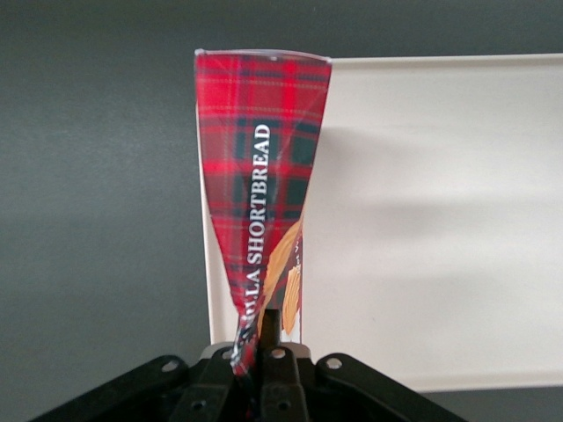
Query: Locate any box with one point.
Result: column 261, row 198
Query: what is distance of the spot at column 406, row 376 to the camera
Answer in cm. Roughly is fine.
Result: The range from the camera to the spot at column 406, row 376 is 29 cm.
